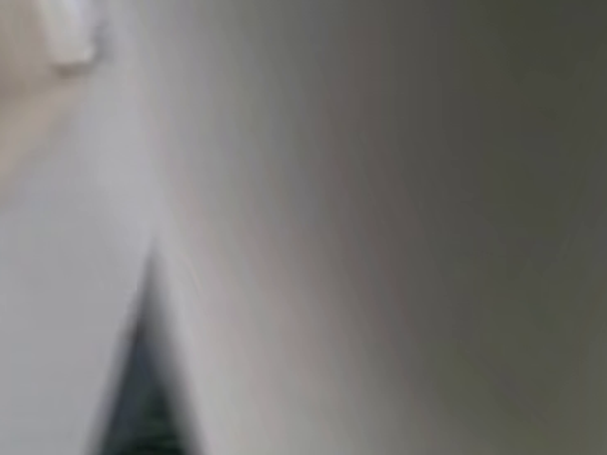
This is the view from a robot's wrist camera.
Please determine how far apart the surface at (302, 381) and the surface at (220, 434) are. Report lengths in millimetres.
16 millimetres
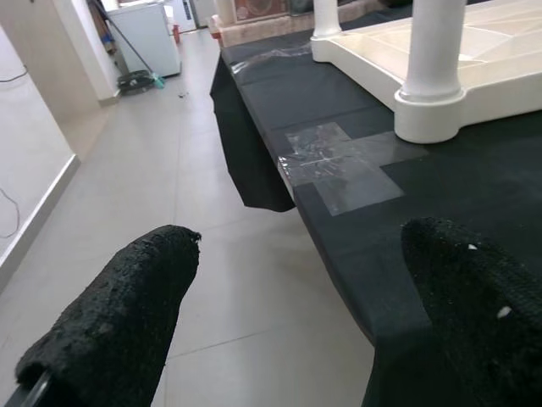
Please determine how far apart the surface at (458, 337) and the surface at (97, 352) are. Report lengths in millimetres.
72 millimetres
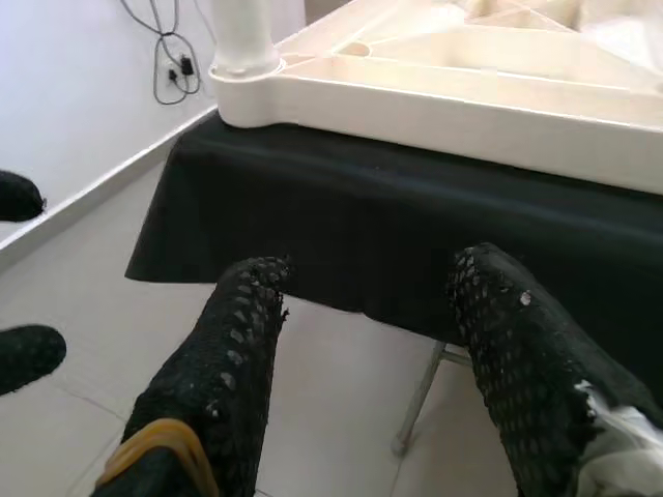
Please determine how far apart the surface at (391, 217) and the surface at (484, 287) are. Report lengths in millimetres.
145 millimetres
